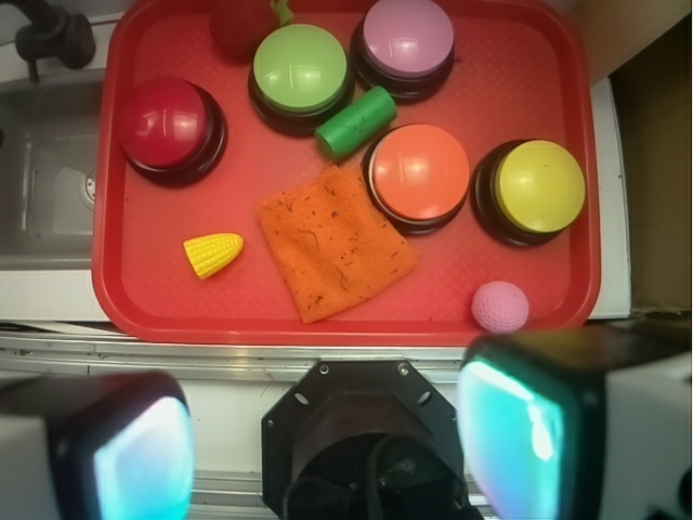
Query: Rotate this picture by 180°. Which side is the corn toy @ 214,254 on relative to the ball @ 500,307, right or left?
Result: right
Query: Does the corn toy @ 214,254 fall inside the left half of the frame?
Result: yes
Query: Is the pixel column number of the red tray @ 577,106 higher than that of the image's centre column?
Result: yes
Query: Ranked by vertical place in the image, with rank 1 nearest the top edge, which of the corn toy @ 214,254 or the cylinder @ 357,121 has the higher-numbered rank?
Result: the corn toy
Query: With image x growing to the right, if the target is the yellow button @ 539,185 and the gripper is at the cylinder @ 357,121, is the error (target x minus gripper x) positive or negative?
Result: positive
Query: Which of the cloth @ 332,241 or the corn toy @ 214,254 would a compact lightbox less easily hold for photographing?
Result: the cloth
